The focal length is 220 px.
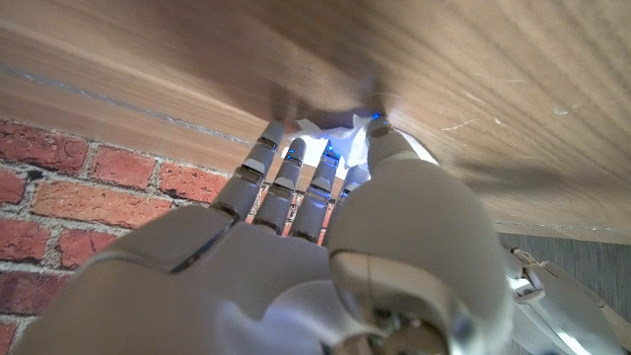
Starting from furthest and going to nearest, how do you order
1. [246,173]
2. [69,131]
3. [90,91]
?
[69,131] → [90,91] → [246,173]

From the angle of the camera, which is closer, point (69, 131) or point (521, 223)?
point (69, 131)

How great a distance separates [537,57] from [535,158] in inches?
4.22

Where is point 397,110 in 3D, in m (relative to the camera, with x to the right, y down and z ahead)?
(0.046, -0.040, 0.128)

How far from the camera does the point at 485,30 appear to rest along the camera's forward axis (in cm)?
7.3

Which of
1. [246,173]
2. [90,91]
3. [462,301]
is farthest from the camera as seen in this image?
[90,91]

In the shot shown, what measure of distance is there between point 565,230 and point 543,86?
0.48 m

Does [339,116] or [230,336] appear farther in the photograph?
[339,116]

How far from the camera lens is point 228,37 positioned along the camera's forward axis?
9.7 centimetres

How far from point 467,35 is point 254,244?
9.6 centimetres

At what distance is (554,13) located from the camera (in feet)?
0.21

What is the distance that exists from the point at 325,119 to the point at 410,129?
57 millimetres

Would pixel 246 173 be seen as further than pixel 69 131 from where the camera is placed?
No

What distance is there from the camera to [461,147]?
0.519 ft

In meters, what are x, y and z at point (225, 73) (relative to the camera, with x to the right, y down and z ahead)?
(-0.054, -0.059, 0.124)

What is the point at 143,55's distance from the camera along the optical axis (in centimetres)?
12.2

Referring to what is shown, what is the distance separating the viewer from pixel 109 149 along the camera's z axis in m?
0.39

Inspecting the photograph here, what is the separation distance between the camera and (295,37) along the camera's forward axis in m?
0.09

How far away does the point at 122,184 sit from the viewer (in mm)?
396

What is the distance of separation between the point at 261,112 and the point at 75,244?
0.44 m

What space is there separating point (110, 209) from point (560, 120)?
566 millimetres

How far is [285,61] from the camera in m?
0.10

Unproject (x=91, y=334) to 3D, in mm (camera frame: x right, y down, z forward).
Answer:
(-45, 27, 43)
